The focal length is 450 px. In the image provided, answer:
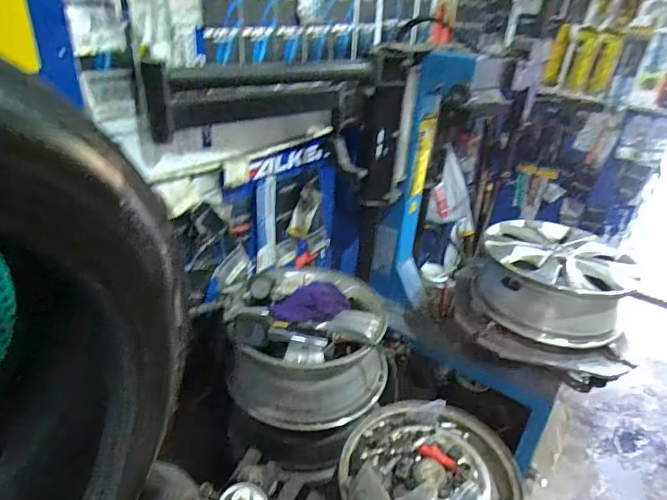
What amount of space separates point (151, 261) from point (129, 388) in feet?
0.520

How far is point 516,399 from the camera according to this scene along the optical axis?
1.477 meters

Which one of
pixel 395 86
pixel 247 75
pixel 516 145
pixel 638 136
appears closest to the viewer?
pixel 247 75

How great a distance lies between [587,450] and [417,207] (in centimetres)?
120.9

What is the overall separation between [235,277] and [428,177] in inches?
31.71

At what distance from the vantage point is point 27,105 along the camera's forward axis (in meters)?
0.360

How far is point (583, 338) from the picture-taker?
139.0cm

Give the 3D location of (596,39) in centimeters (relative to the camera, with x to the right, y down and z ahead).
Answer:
(115.6, -92.7, 199.2)

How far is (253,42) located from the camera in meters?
1.046

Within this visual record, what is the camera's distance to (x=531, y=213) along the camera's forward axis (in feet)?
8.120

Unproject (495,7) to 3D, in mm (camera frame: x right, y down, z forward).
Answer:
(735, -1102, 2059)

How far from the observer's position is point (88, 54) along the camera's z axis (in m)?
0.787

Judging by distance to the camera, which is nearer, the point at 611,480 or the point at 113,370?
the point at 113,370

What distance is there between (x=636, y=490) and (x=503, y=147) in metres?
1.600

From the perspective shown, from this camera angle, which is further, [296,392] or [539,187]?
[539,187]

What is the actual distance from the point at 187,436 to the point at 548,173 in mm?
2083

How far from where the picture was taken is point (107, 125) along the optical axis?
0.854m

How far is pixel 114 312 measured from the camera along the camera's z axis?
50.3cm

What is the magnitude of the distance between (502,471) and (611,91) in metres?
1.869

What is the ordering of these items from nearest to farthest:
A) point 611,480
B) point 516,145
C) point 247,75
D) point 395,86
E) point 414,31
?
point 247,75
point 395,86
point 414,31
point 611,480
point 516,145

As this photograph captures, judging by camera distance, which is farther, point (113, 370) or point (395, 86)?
point (395, 86)

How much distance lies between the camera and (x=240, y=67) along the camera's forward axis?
103.8 centimetres

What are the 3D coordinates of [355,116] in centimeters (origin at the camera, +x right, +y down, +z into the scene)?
(6.2, -37.9, 128.5)
